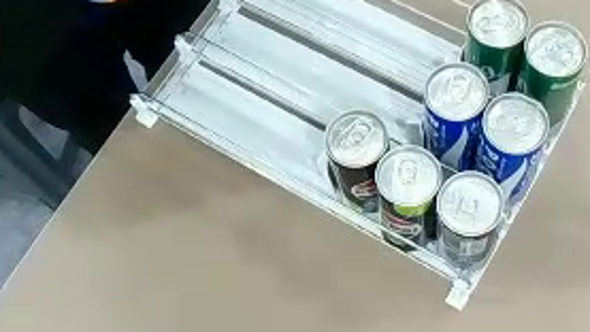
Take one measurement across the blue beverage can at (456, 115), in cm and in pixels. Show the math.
Actual size ≈ 4.5 cm
Edges: (425, 108), (480, 121)
Size in pixels = √((480 - 425)² + (121 - 108)²) = 57 px
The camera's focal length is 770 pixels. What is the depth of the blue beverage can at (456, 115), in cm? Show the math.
Depth = focal length · actual size / size in pixels = 770 · 4.5 / 57 = 60.8 cm
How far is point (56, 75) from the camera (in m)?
0.904
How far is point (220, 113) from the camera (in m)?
0.769
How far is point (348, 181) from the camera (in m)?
0.630
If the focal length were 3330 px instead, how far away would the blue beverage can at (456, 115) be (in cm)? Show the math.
Depth = focal length · actual size / size in pixels = 3330 · 4.5 / 57 = 262.9 cm
